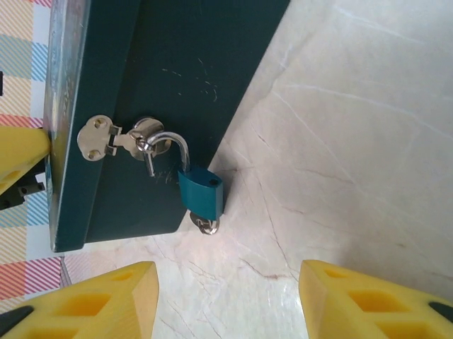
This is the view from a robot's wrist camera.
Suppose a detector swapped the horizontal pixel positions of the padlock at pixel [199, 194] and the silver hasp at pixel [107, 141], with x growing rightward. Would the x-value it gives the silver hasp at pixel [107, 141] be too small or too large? too large
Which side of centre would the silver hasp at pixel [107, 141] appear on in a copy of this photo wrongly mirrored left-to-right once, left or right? right
